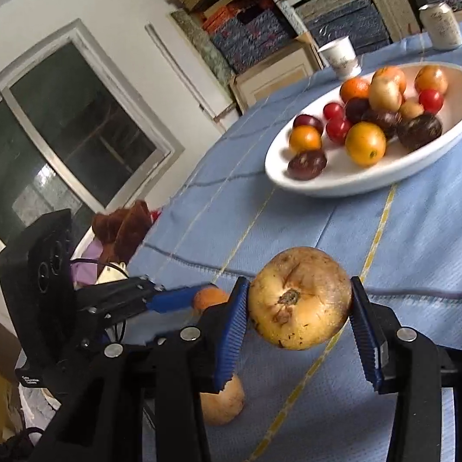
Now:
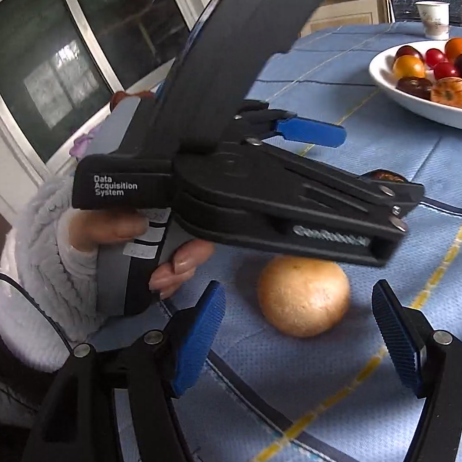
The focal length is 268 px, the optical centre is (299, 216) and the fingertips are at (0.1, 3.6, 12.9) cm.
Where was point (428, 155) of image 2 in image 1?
[321, 234]
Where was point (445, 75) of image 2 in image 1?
[336, 134]
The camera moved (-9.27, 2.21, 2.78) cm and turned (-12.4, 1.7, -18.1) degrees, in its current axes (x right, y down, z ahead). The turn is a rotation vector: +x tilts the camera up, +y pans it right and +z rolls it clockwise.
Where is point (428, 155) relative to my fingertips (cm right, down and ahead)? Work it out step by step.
In image 1: (321, 234)
Lens distortion: too large to triangulate
Depth by eye ~ 20.0 cm
Right of the camera ~ 10.7 cm
Down from the camera ~ -5.1 cm
From the fingertips = (right, down, depth) - fingertips = (10.7, -5.1, 20.0) - (0.1, 3.6, 12.9) = (10.6, -8.7, 7.1) cm
Between the fingers? no
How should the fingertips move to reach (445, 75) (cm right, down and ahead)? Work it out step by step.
In image 1: (336, 134)
Lens distortion: too large to triangulate
Depth by eye ~ 23.2 cm
Right of the camera ~ 16.0 cm
Down from the camera ~ -15.5 cm
From the fingertips = (right, down, depth) - fingertips = (16.0, -15.5, 23.2) - (0.1, 3.6, 12.9) = (15.9, -19.1, 10.3) cm
Between the fingers? no
